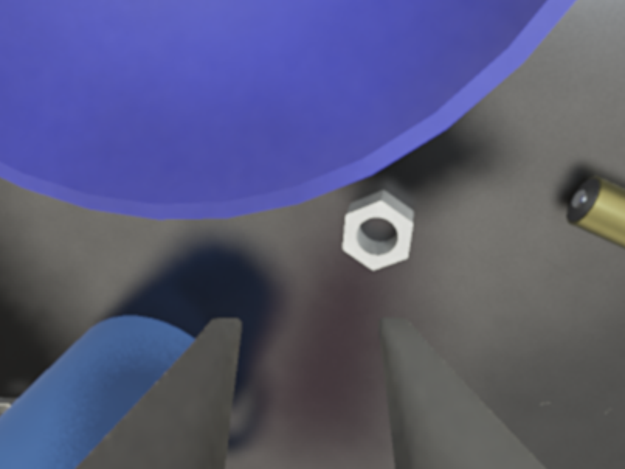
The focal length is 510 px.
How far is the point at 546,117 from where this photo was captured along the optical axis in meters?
0.138

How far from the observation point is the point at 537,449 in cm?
18.3

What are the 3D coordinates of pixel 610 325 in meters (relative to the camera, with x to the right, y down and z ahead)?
(0.093, 0.028, 0.159)

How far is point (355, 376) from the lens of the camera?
185mm

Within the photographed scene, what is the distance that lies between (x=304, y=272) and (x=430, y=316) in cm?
4.4

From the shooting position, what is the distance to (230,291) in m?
0.181

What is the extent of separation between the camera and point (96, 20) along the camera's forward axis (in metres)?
0.131

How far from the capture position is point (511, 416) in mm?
179

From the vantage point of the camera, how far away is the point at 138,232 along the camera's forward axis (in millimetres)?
178

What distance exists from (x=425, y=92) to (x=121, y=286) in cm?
14.1

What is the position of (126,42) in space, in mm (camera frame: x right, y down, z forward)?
(-47, -48, 131)

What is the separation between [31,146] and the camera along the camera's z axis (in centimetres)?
10.4
